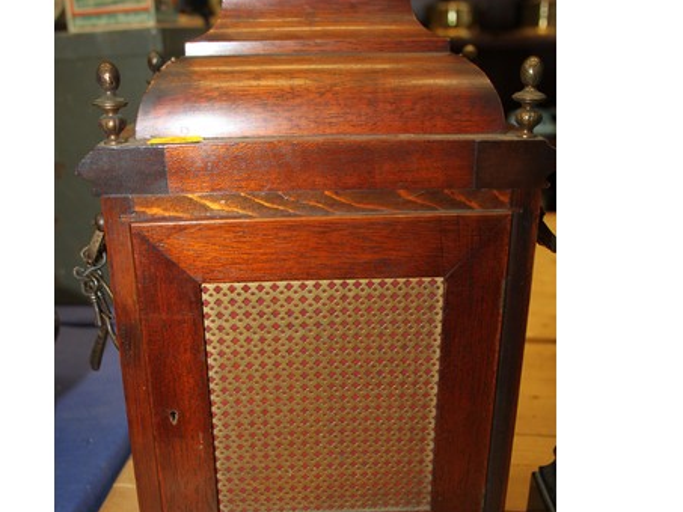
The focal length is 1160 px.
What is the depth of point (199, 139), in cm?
70.4
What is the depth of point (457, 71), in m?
0.733
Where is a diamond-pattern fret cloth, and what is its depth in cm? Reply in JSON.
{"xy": [323, 395], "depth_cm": 76.1}
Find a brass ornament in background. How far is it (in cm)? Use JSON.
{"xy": [110, 103], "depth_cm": 70.0}
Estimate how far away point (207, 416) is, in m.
0.759
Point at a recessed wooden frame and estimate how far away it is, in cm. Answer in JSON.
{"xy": [320, 261], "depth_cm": 72.4}
